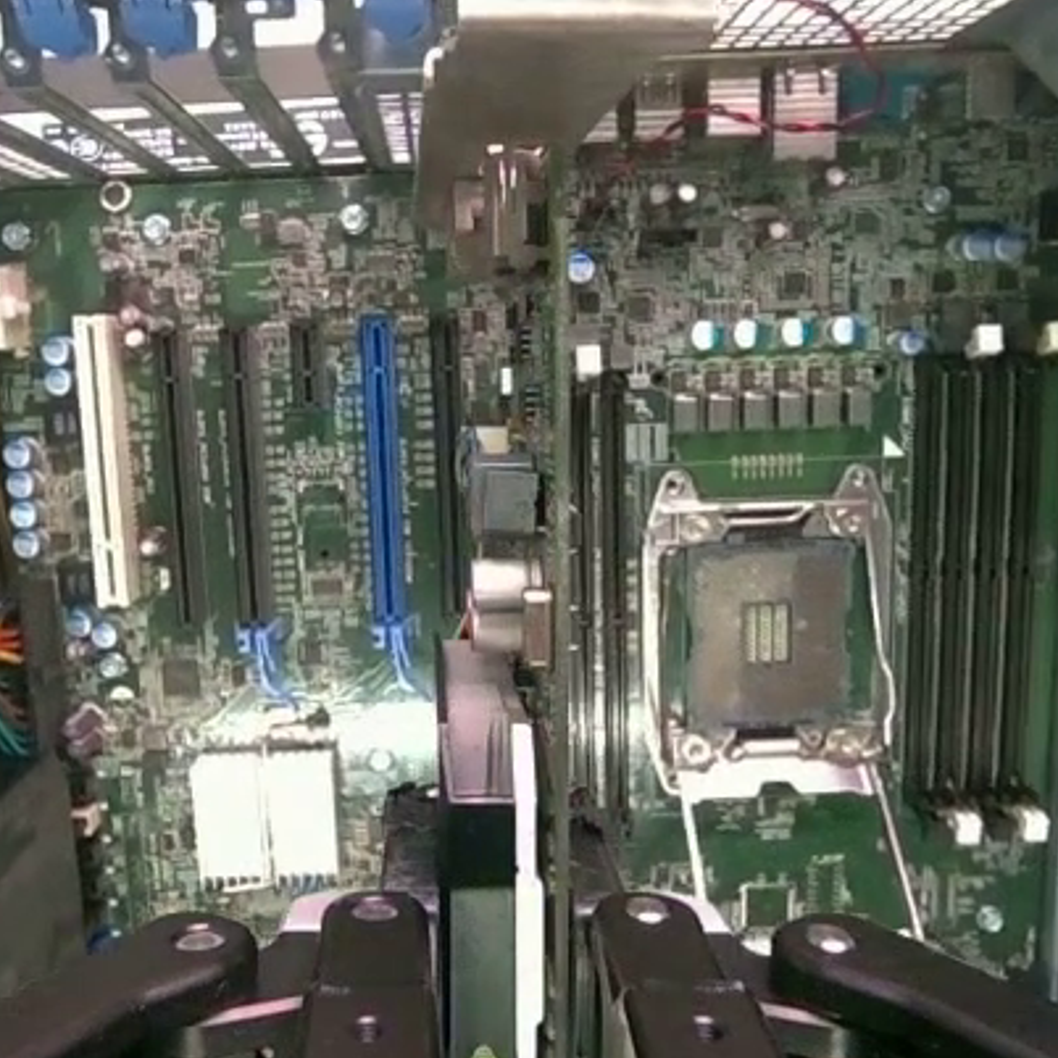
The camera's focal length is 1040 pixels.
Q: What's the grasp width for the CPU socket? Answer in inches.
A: 2.9 inches.
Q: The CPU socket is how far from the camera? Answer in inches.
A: 12.4 inches.
